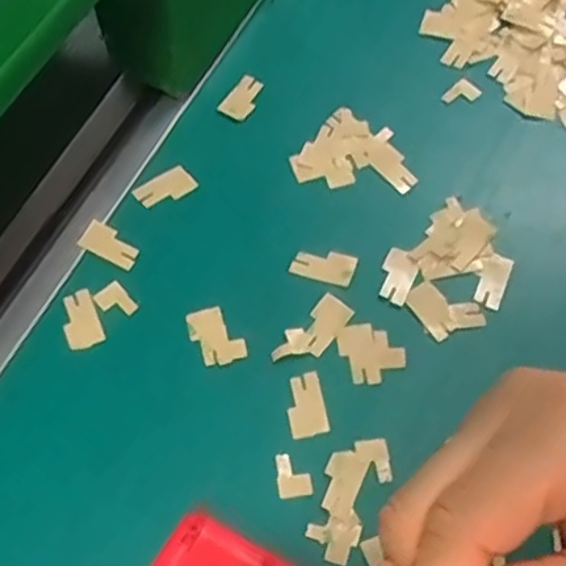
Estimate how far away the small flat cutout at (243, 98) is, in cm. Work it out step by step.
Edge pixels: (258, 80), (227, 117)
Physical span: about 2.5 cm
Span in the image = sqrt((258 - 227)^2 + (117 - 80)^2) = 48 px
Focal length: about 760 px
Distance from the camera = focal length * physical span / span in the image = 760 * 2.5 / 48 = 39.6 cm
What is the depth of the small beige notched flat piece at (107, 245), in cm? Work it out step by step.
Edge pixels: (85, 230), (135, 262)
Physical span: about 2.7 cm
Span in the image = sqrt((135 - 85)^2 + (262 - 230)^2) = 59 px
Distance from the camera = focal length * physical span / span in the image = 760 * 2.7 / 59 = 34.8 cm
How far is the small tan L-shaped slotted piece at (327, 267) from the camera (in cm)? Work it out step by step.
Edge pixels: (292, 260), (354, 273)
Physical span: about 2.8 cm
Span in the image = sqrt((354 - 292)^2 + (273 - 260)^2) = 63 px
Distance from the camera = focal length * physical span / span in the image = 760 * 2.8 / 63 = 33.8 cm
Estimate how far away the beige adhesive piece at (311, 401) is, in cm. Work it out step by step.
Edge pixels: (299, 376), (312, 437)
Physical span: about 2.6 cm
Span in the image = sqrt((312 - 299)^2 + (437 - 376)^2) = 62 px
Distance from the camera = focal length * physical span / span in the image = 760 * 2.6 / 62 = 31.9 cm
